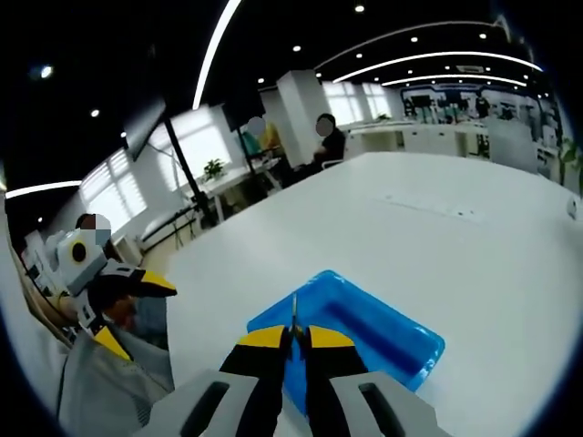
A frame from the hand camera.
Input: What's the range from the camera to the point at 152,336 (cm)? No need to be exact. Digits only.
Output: 60
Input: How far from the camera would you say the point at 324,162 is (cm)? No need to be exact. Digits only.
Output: 195
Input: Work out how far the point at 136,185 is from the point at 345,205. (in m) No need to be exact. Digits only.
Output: 4.31
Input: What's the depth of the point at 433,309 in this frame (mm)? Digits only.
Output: 179
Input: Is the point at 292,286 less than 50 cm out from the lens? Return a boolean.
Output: True
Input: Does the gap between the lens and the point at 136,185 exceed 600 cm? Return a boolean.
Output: False
